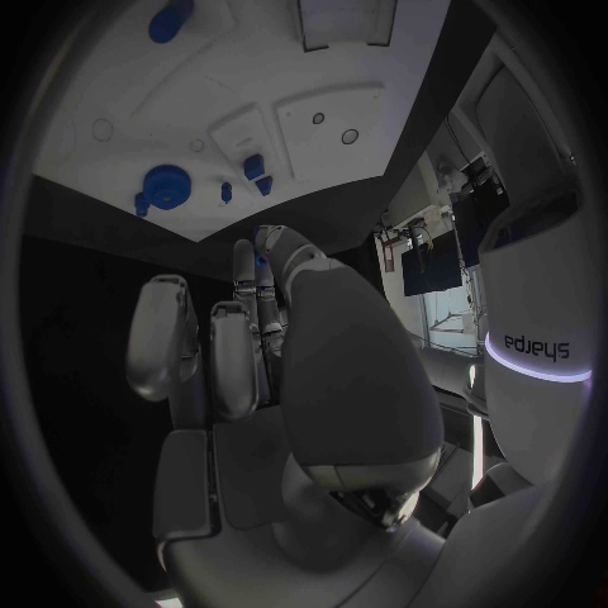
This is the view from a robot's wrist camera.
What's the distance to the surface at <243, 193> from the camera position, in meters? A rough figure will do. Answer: 0.22 meters
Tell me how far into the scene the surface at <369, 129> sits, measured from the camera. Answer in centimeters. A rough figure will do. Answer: 16 centimeters
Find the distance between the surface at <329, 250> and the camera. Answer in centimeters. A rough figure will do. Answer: 62 centimeters
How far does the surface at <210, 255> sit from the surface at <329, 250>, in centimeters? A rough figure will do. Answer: 42 centimeters
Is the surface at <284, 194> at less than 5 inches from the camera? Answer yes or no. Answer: no
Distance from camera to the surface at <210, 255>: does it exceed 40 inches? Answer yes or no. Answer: no
